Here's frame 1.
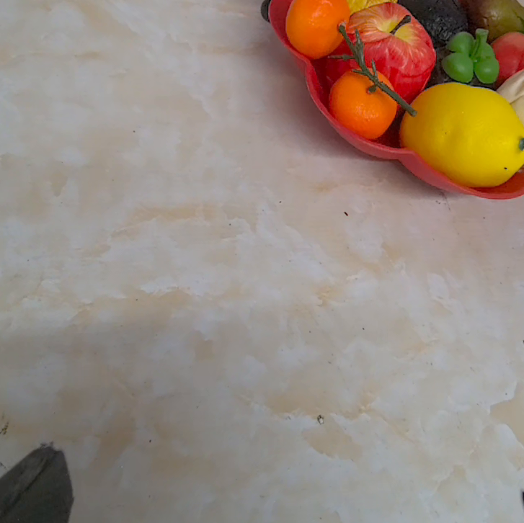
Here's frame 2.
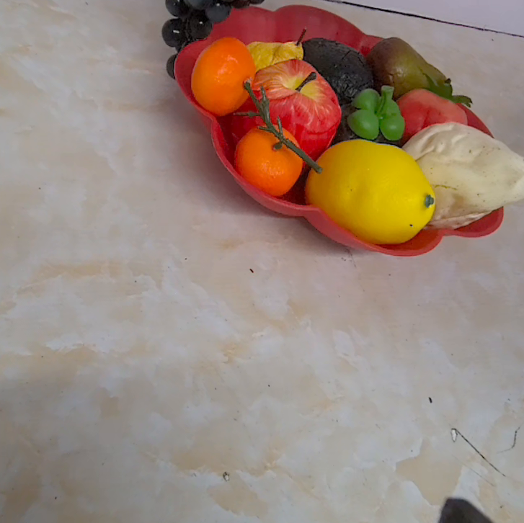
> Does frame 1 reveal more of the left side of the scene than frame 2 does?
yes
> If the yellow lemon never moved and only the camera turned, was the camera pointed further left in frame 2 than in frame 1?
no
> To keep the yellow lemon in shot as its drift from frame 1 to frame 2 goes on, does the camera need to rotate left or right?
left
